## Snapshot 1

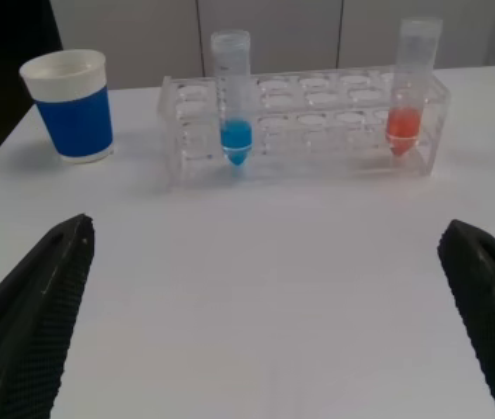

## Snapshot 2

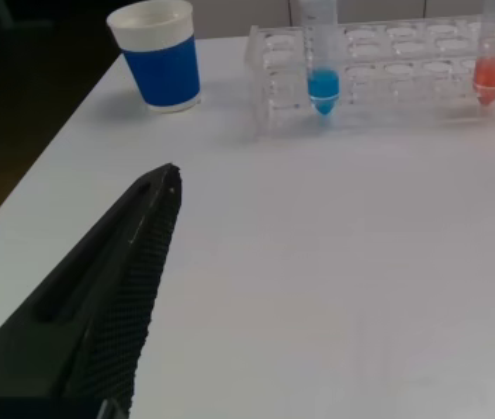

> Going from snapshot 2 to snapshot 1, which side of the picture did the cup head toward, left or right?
left
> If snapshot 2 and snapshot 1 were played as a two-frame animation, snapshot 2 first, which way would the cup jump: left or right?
left
